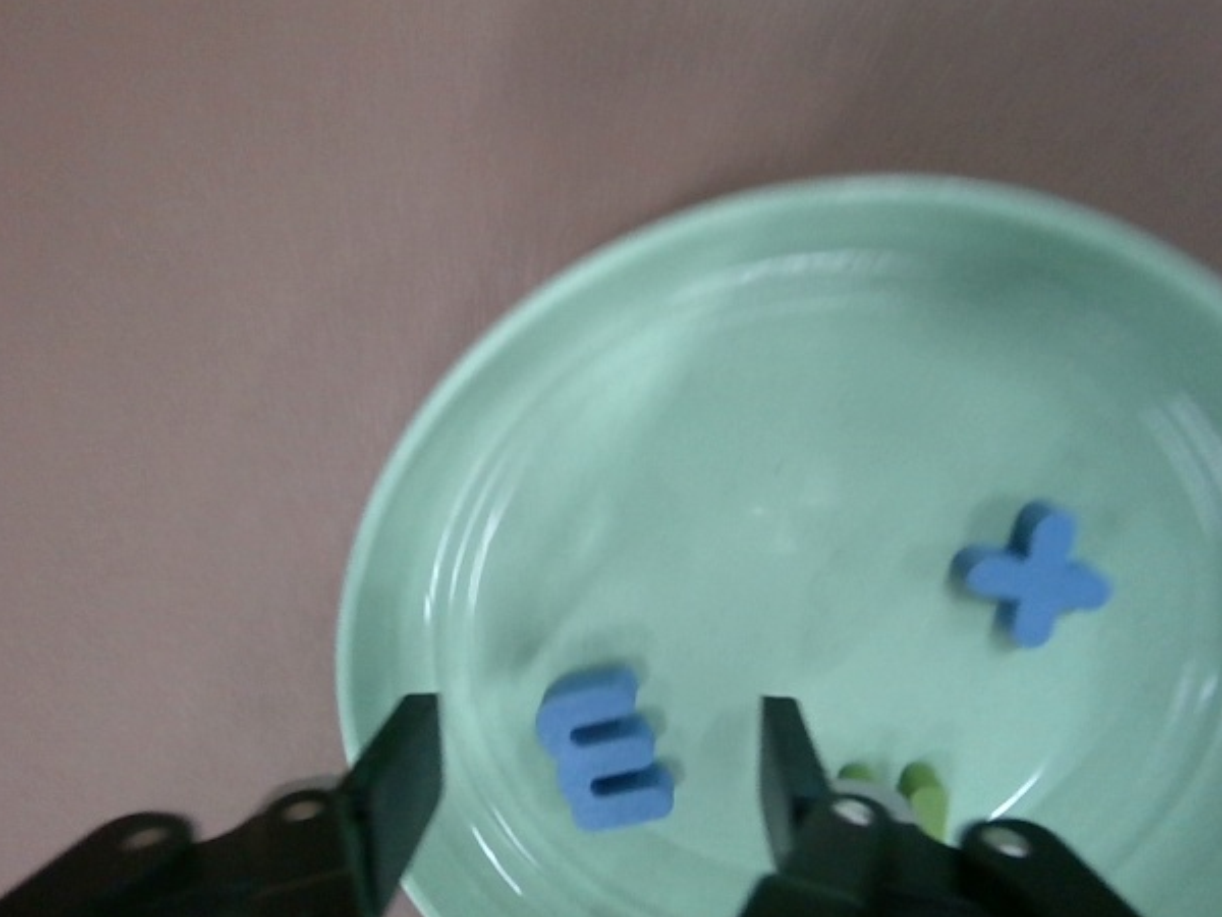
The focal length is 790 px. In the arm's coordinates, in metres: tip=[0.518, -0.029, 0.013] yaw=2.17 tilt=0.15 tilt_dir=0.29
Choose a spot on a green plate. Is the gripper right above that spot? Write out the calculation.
Green plate: at (711, 467)
Spot straight below the gripper: (603, 729)
Error right in the image ≈ 0.024 m
Error up in the image ≈ 0.059 m
Image right, in the arm's axes = (cos(yaw), sin(yaw)) = (cos(2.17), sin(2.17)) = (-0.564, 0.826)
Image up, in the arm's axes = (-sin(yaw), cos(yaw)) = (-0.826, -0.564)
Move = error right × image right + error up × image up = 0.024 × (-0.564, 0.826) + 0.059 × (-0.826, -0.564) = (-0.062, -0.013) m
Goal = tip + move = (0.518, -0.029) + (-0.062, -0.013) = (0.456, -0.042) m
Length of the move = √((-0.062)² + (-0.013)²) = 0.063 m
Lined up (within 0.02 m)? 0.063 ≥ 0.02, so no
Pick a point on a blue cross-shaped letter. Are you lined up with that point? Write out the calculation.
Blue cross-shaped letter: at (1029, 575)
Spot straight below the gripper: (603, 729)
Error right in the image ≈ 0.088 m
Error up in the image ≈ 0.037 m
Image right, in the arm's axes = (cos(yaw), sin(yaw)) = (cos(2.17), sin(2.17)) = (-0.564, 0.826)
Image up, in the arm's axes = (-sin(yaw), cos(yaw)) = (-0.826, -0.564)
Move = error right × image right + error up × image up = 0.088 × (-0.564, 0.826) + 0.037 × (-0.826, -0.564) = (-0.080, 0.052) m
Goal = tip + move = (0.518, -0.029) + (-0.080, 0.052) = (0.438, 0.023) m
Length of the move = √((-0.080)² + 0.052²) = 0.095 m
Lined up (within 0.02 m)? 0.095 ≥ 0.02, so no
